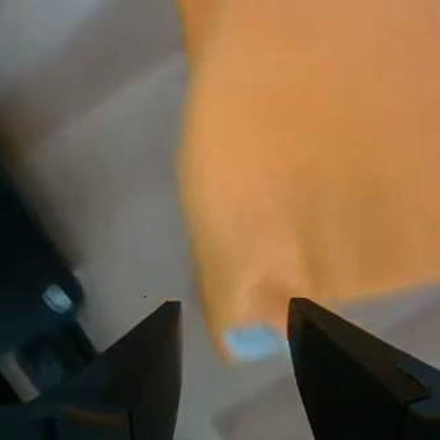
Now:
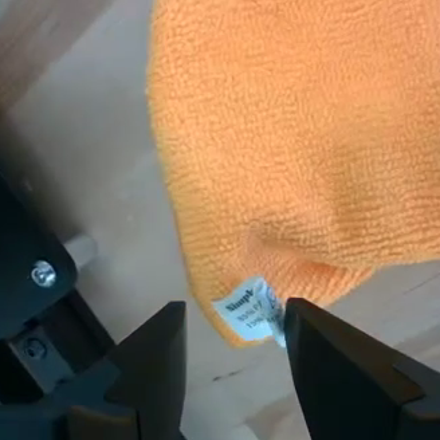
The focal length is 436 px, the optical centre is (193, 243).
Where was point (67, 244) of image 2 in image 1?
[68, 271]
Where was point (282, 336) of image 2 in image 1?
moved
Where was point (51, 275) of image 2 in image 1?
[62, 298]
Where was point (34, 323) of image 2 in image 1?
[38, 340]
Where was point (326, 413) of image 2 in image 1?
on the gripper
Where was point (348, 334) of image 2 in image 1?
on the gripper
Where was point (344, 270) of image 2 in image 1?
hidden
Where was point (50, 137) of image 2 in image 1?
[59, 179]
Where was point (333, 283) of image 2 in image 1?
hidden
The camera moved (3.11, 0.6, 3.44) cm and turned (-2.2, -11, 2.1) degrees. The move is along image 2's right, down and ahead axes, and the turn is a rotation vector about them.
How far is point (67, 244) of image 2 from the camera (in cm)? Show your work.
Same point in image 1: (68, 271)
Lens distortion: small
Without the rotation = (68, 271) rotated by (2.2, 11, -2.1) degrees = (156, 256)
Disparity in x = 156 − 67 = 89 px
Pixels from centre = 156 − 193 = -37 px
Depth = (focal length × move right − pixels from centre × move ahead) ÷ disparity = (436 × 3.11 − (-37) × 3.44) ÷ 89 = (1355.96 − (-127.28)) ÷ 89 = 1483.24 ÷ 89 = 16.7 cm
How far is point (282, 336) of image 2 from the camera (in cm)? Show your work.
Same point in image 1: it moved, so can't triangulate
Depth by eye ≈ 11.5 cm
